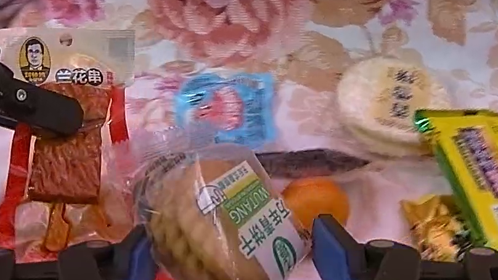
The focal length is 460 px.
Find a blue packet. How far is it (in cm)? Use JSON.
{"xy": [224, 109], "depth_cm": 27.6}
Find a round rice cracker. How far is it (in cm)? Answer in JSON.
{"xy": [387, 98], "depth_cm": 25.4}
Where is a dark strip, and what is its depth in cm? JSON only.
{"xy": [315, 161], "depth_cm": 21.4}
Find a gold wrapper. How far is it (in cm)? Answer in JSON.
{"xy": [437, 222], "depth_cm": 19.2}
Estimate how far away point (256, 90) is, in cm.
29.7
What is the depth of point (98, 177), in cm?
18.5
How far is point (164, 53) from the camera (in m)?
0.359
